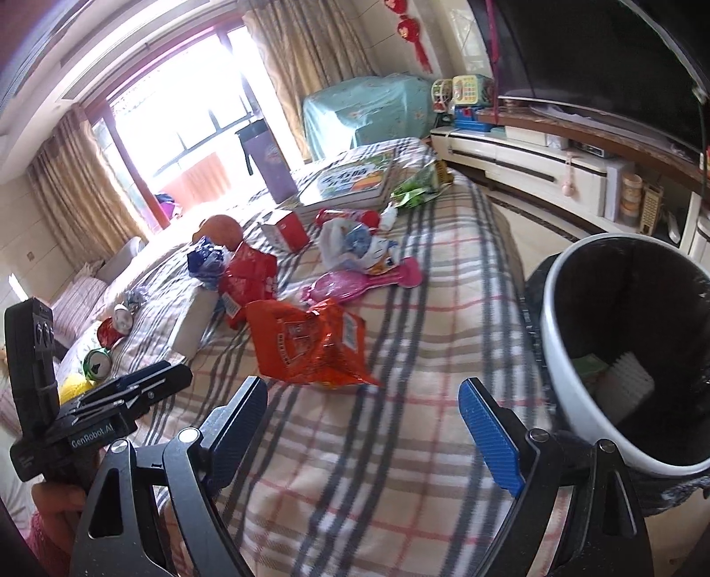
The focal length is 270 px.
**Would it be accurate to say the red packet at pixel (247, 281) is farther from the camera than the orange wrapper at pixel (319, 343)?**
yes

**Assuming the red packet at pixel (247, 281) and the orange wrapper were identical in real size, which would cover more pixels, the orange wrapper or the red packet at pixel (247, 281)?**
the orange wrapper

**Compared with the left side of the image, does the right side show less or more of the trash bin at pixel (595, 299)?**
more

